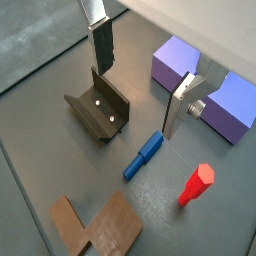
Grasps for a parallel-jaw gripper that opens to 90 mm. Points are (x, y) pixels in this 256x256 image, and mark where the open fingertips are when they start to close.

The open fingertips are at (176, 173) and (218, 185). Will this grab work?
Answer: Yes

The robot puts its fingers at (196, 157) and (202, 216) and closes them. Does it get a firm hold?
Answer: Yes

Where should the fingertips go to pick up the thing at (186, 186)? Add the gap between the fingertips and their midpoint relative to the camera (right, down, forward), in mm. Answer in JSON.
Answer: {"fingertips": [[185, 168], [209, 201]], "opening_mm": 45, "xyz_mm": [105, 62, 225]}

